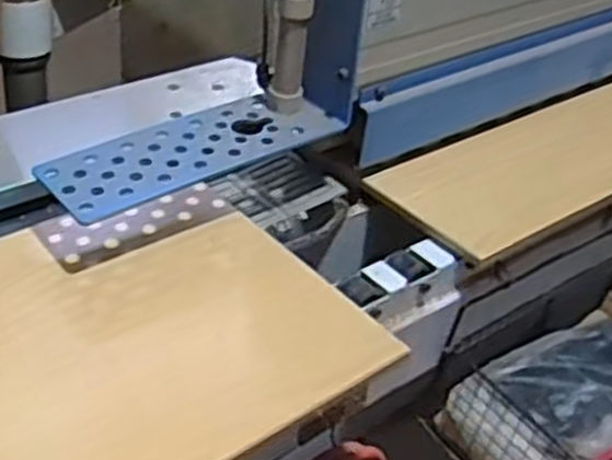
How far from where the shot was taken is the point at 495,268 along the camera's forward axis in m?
0.679

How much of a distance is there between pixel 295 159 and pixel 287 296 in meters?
0.198

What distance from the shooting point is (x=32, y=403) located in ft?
1.706

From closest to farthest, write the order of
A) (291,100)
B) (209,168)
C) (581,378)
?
(209,168)
(291,100)
(581,378)

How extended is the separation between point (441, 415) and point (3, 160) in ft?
1.329

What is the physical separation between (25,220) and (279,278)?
0.676 ft

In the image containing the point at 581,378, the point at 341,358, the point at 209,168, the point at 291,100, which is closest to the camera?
the point at 341,358

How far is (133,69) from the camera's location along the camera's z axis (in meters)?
2.830

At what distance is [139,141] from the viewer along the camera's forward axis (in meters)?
0.612

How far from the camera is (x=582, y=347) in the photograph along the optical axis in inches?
31.45

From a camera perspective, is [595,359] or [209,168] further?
[595,359]

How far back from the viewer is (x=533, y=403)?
719mm

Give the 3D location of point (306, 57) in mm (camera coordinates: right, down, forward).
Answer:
(-1, -133, 643)

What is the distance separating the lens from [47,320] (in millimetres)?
548

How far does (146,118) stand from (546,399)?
1.321ft

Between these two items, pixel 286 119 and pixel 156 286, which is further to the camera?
pixel 286 119

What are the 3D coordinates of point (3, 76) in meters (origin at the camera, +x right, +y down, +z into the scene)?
(-0.417, -0.212, 1.123)

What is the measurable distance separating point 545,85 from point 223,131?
379 millimetres

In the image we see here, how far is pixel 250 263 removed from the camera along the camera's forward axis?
0.583 m

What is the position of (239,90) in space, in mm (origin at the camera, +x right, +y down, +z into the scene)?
(-62, -129, 768)

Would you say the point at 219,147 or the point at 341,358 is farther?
the point at 219,147

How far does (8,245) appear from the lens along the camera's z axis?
1.866ft

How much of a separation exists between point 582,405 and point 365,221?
22.1 cm
